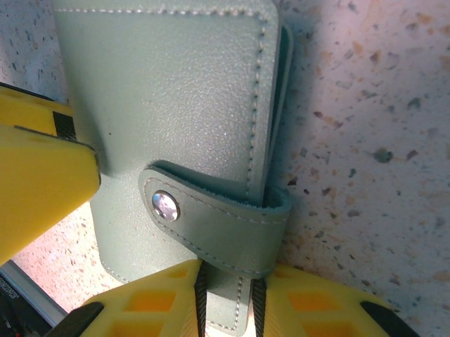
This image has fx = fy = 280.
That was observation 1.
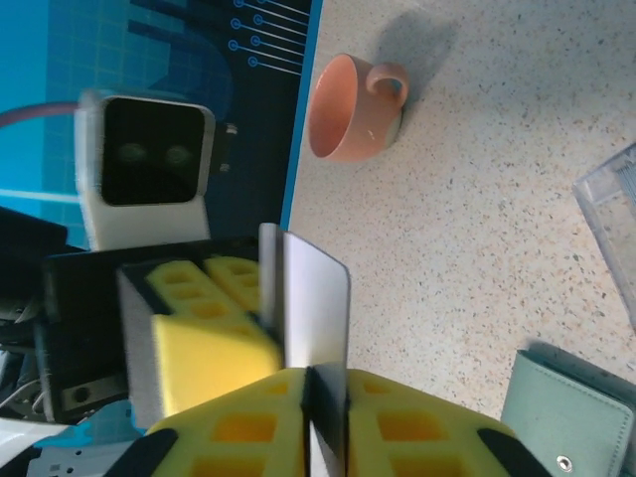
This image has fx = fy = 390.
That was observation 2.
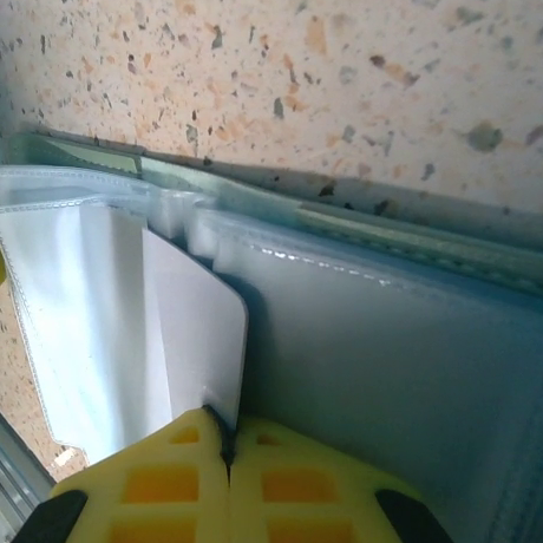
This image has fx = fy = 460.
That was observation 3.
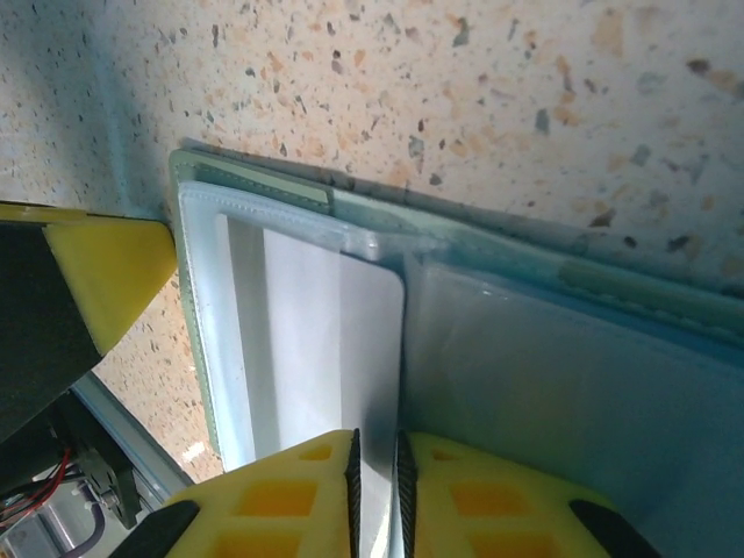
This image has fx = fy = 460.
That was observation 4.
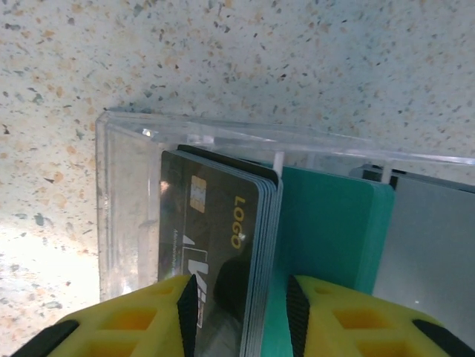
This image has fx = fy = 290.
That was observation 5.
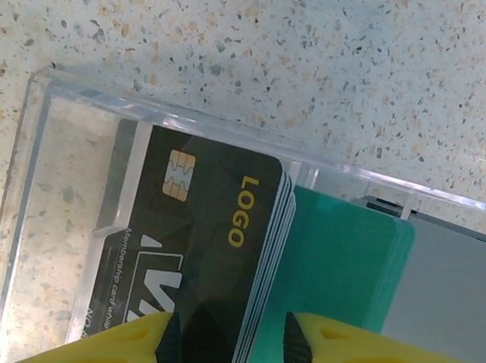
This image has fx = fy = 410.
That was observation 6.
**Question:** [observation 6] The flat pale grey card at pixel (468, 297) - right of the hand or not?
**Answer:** yes

